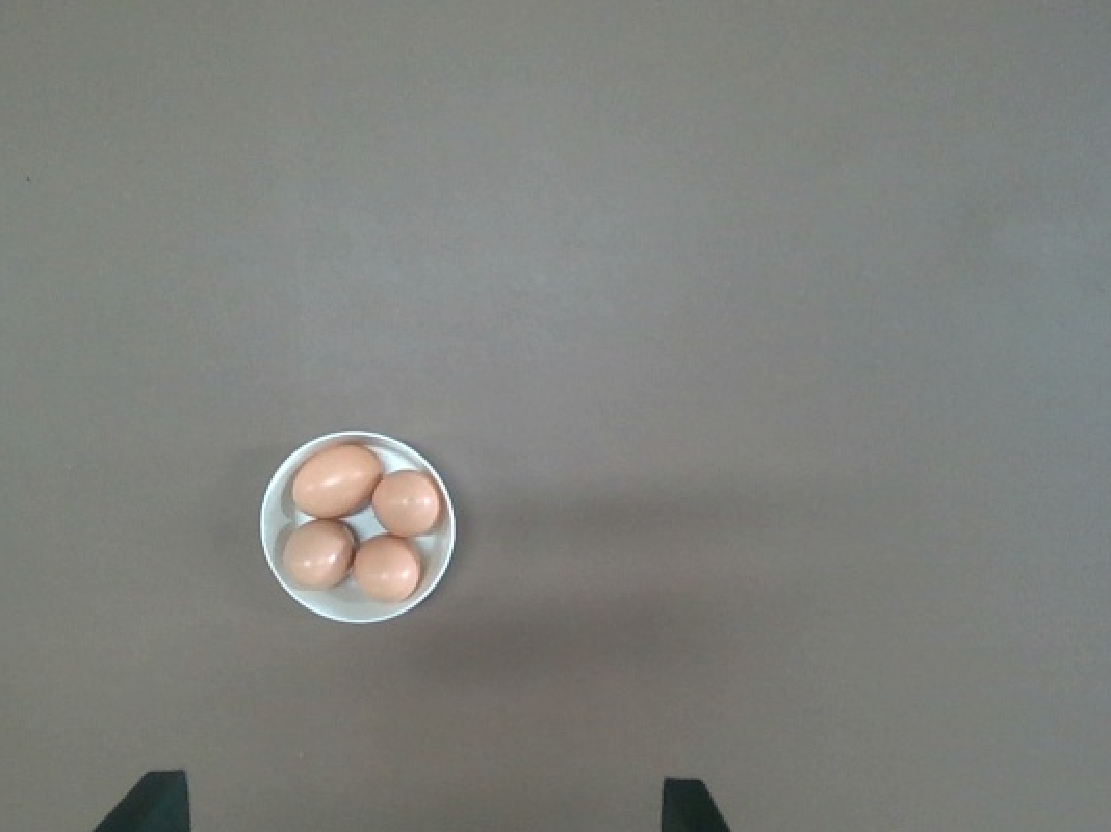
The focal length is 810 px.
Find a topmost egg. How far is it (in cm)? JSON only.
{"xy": [336, 483], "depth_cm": 49.5}
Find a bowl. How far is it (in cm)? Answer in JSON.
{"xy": [344, 604], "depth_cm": 50.6}
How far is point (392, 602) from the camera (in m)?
0.50
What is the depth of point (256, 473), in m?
0.53
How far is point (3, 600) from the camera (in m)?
0.55
